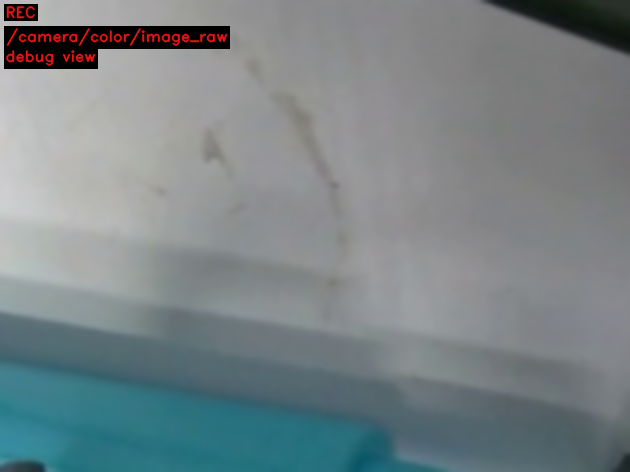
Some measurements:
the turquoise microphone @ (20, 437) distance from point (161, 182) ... 5 centimetres
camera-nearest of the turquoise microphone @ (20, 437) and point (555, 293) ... point (555, 293)
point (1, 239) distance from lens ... 18 centimetres
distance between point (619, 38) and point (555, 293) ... 5 centimetres
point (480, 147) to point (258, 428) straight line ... 5 centimetres
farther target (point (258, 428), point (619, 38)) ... point (258, 428)
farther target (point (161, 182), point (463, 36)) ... point (161, 182)
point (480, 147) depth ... 14 centimetres
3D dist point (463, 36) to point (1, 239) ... 10 centimetres
